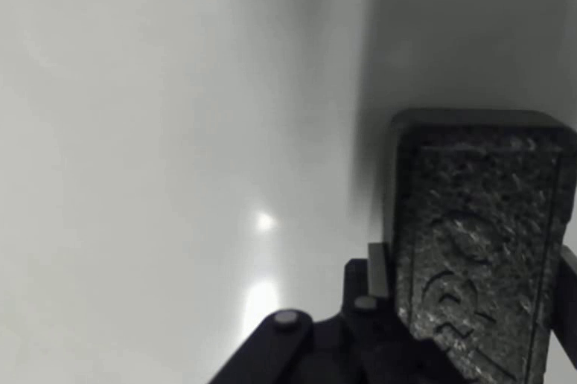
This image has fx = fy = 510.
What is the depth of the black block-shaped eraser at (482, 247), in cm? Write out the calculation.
Real span ≈ 4.8 cm
Edge pixels: (391, 232), (557, 260)
Span in pixels = sqrt((557 - 391)^2 + (260 - 232)^2) = 168 px
Distance from the camera = focal length * real span / span in pixels = 510 * 4.8 / 168 = 14.6 cm
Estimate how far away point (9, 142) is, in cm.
15.4
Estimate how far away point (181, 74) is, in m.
0.152
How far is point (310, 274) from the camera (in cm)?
18.5
